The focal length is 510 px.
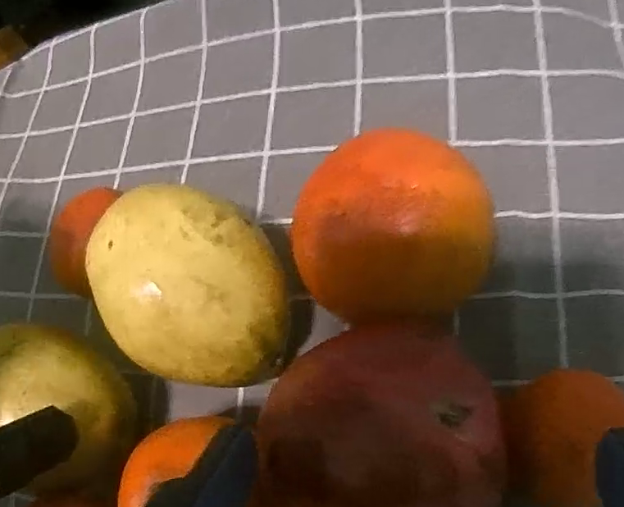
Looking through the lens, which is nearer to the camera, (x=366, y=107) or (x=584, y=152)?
(x=584, y=152)

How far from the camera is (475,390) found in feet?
0.383

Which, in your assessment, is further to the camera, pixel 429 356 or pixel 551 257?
pixel 551 257

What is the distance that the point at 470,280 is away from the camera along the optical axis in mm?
147

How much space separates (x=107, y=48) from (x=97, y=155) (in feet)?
0.225

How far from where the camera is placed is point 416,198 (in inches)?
5.54

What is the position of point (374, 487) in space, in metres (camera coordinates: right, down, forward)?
(0.012, 0.051, 0.102)

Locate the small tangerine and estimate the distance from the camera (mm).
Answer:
(560, 427), 120 mm

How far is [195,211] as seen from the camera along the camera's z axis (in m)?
0.159

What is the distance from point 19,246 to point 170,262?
0.494 feet

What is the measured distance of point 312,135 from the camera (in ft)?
0.721

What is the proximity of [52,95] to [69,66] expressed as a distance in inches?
0.79

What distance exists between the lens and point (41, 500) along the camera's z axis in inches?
5.79

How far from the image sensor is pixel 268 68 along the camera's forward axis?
233mm

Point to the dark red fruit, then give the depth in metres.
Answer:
(388,444), 0.104 metres

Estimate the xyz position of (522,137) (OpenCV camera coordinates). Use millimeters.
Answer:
(84, -49, 190)

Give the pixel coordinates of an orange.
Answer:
(175, 468)

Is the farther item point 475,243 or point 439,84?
point 439,84

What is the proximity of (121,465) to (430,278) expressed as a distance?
130mm

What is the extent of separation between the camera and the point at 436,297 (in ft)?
0.476
